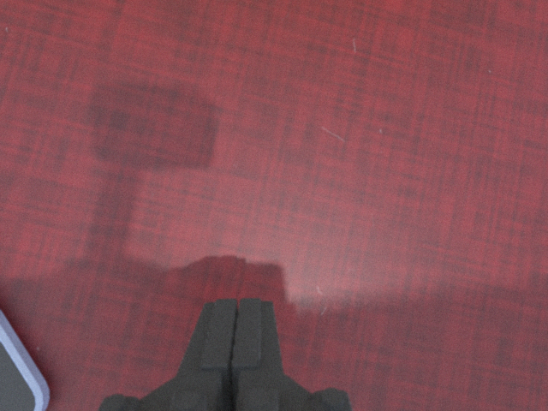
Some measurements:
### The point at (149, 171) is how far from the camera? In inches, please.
Approx. 6.2 in

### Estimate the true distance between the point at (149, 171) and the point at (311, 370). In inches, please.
Approx. 4.3 in

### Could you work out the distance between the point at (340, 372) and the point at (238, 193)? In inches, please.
Approx. 3.5 in

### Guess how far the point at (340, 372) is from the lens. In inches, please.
Approx. 6.3 in

